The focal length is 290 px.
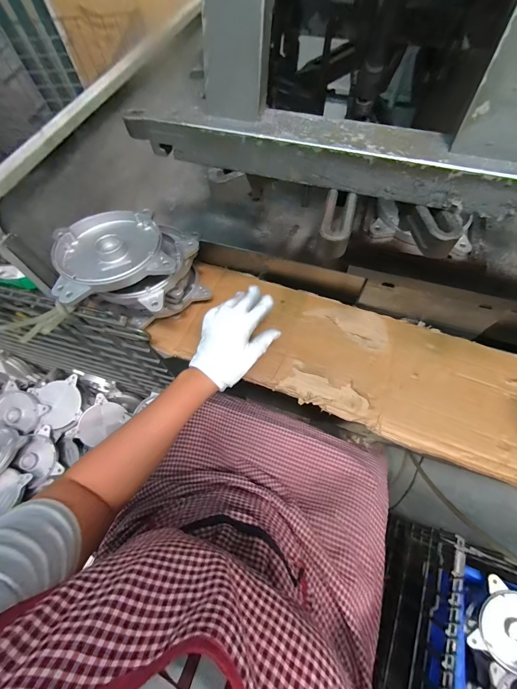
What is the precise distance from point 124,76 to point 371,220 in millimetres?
490

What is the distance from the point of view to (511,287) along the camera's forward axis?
1.404 feet

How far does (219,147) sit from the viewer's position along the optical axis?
12.15 inches

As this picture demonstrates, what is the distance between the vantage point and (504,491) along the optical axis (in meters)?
1.03

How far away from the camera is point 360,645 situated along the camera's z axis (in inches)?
15.36

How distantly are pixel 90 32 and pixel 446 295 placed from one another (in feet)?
5.72

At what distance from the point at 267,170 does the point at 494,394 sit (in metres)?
0.47

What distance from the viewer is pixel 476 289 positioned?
0.45m

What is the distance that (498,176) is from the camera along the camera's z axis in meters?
0.25

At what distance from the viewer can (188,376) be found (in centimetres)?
40.4

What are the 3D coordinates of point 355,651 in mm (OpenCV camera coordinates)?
(129, 409, 390)

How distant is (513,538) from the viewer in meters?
1.02

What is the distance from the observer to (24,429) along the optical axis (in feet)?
2.72

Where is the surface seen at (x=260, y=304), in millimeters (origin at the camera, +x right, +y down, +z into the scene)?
(3, -61, 445)

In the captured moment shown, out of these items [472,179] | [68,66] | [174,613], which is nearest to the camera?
[174,613]

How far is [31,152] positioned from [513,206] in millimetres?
572

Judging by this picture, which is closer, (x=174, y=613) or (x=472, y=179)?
(x=174, y=613)

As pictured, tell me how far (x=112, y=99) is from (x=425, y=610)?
1.20 metres

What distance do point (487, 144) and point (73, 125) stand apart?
543 millimetres

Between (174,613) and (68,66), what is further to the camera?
(68,66)

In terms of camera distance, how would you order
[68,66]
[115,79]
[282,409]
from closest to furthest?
[115,79] → [282,409] → [68,66]

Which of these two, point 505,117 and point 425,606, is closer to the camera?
point 505,117

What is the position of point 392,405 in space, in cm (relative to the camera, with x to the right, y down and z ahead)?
(20.3, 9.2, 44.3)
